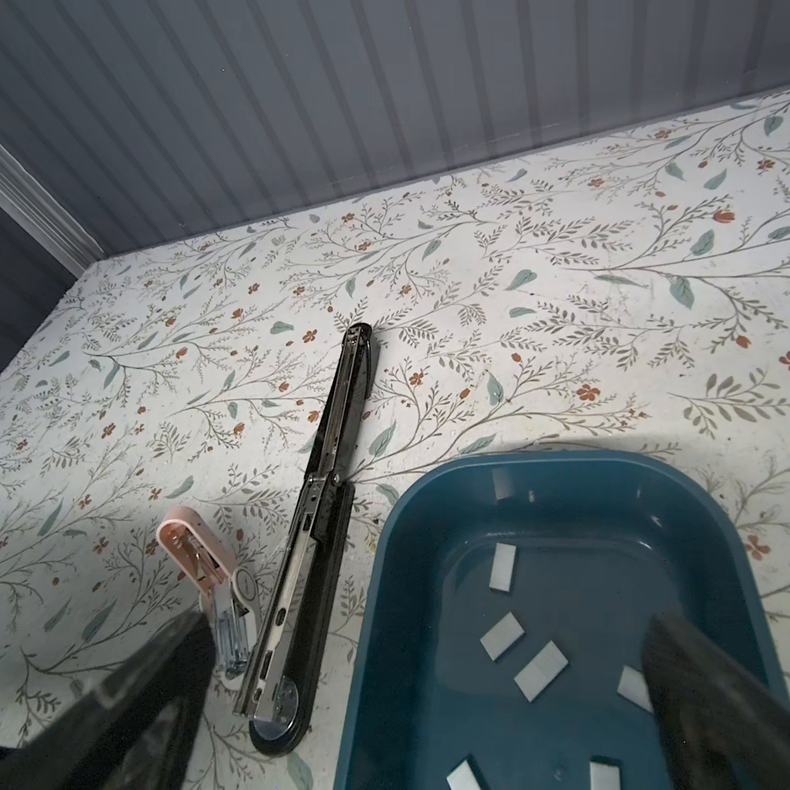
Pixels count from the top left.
- Which way do you tap the long black stapler at (x=329, y=471), left or right in this view, to open the gap between it and the small pink stapler at (x=203, y=557)?
A) left B) right
- B) right
- If you numbered the long black stapler at (x=329, y=471) and the small pink stapler at (x=203, y=557) from left to right, which would get number 1: the long black stapler at (x=329, y=471) or the small pink stapler at (x=203, y=557)?
A) the long black stapler B) the small pink stapler
- B) the small pink stapler
